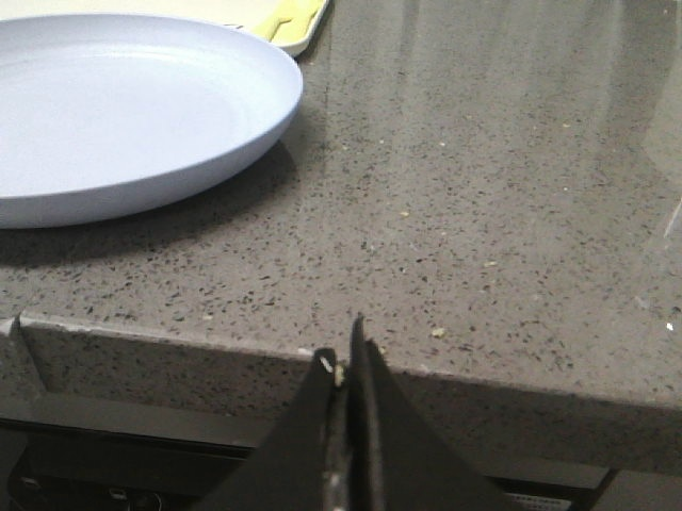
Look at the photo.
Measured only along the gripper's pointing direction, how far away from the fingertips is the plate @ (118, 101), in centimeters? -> 21.5 cm
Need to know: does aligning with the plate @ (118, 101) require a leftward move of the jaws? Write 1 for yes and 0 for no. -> 1
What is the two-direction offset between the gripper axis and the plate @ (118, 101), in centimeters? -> left 13.1 cm and up 4.0 cm
